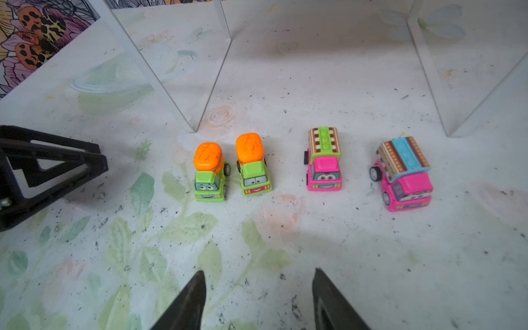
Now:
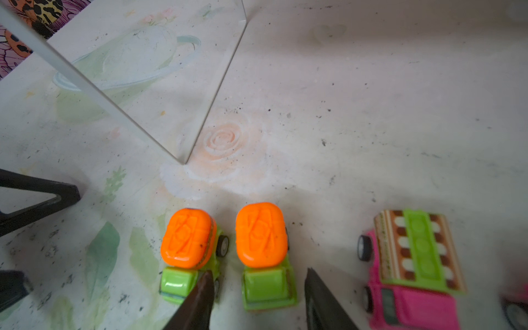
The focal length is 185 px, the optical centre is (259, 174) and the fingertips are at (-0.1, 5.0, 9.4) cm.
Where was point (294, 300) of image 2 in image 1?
[270, 183]
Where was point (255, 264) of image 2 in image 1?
[247, 160]
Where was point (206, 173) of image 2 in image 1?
[211, 136]
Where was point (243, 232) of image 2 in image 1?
[240, 145]
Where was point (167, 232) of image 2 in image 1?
[196, 154]
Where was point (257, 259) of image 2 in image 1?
[248, 156]
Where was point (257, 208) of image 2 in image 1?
[247, 135]
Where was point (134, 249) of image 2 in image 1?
[166, 183]
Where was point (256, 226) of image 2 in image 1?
[247, 142]
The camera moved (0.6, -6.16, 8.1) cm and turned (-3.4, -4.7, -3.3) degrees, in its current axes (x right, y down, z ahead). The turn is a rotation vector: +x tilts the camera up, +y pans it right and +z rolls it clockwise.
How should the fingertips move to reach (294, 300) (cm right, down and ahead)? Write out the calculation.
In image 1: (270, 183)
Lens distortion: small
Corrected for the turn = (270, 183) rotated by (3.4, 4.7, 3.3) degrees = (285, 173)
Shift in y = 173 - 300 = -127 px
Pixels from centre = 173 - 174 = -1 px
Depth = (focal length × move down - pixels from centre × move ahead) / shift = (185 × (-6.16) - (-1) × 8.1) / (-127) = (-1139.6 - (-8.1)) / (-127) = -1131.5 / (-127) = 8.9 cm
Right of the camera ≈ 1.7 cm
Down from the camera ≈ 5.7 cm
Offset = (right, down, depth) - fingertips = (1.7, 5.7, 8.9) - (-0.1, 5.0, 9.4) = (1.8, 0.7, -0.5) cm
Would closing now pinch that exact spot? yes
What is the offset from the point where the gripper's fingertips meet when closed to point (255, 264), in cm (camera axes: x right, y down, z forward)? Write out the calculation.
In image 1: (247, 160)
Lens distortion: small
Corrected for the turn = (247, 160) rotated by (3.4, 4.7, 3.3) degrees = (263, 149)
Shift in y = 149 - 264 = -115 px
Pixels from centre = 149 - 174 = -25 px
Depth = (focal length × move down - pixels from centre × move ahead) / shift = (185 × (-6.16) - (-25) × 8.1) / (-115) = (-1139.6 - (-202.5)) / (-115) = -937.1 / (-115) = 8.1 cm
Right of the camera ≈ -0.1 cm
Down from the camera ≈ 3.7 cm
Offset = (right, down, depth) - fingertips = (-0.1, 3.7, 8.1) - (-0.1, 5.0, 9.4) = (0.0, -1.3, -1.3) cm
Would closing now pinch that exact spot? maybe
